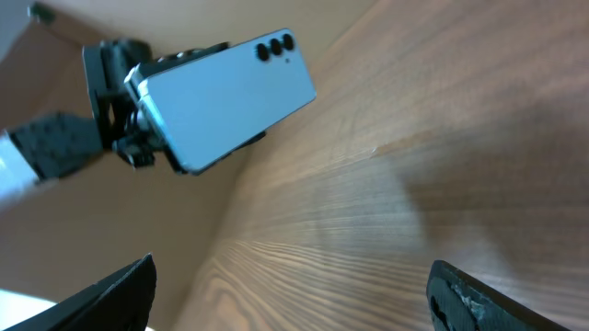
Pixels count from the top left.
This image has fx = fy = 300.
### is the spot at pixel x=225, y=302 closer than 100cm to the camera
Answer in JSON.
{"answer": true}

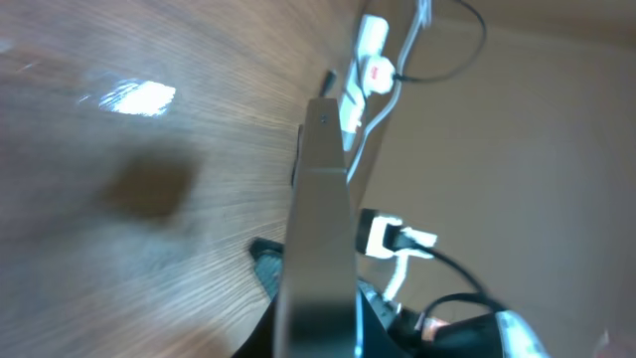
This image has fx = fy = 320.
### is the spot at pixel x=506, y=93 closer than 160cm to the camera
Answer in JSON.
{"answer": true}

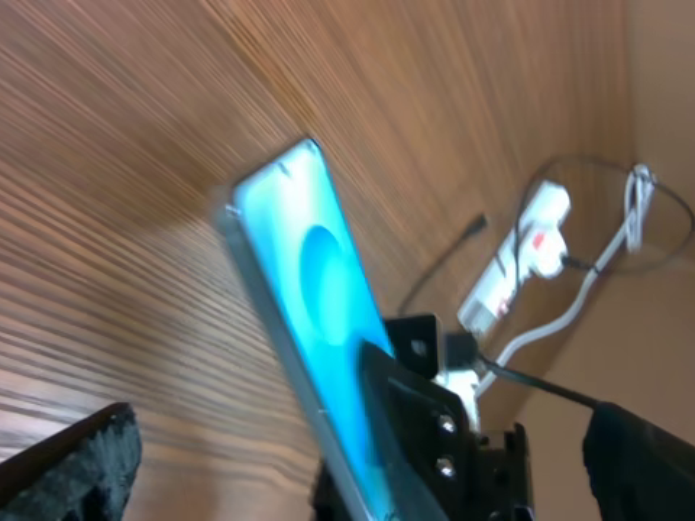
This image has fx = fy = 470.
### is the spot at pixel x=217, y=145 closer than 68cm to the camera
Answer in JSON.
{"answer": true}

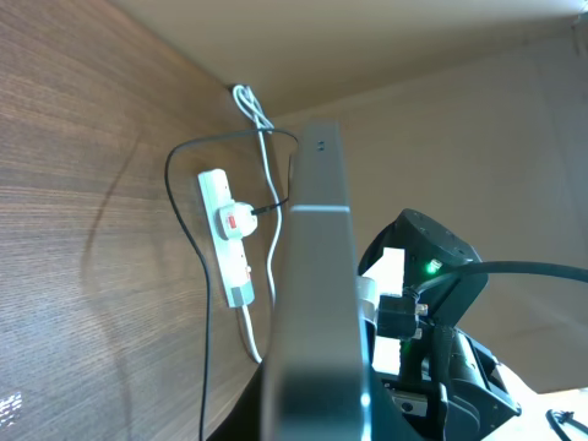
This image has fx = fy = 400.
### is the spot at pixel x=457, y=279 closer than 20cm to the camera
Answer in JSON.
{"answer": false}

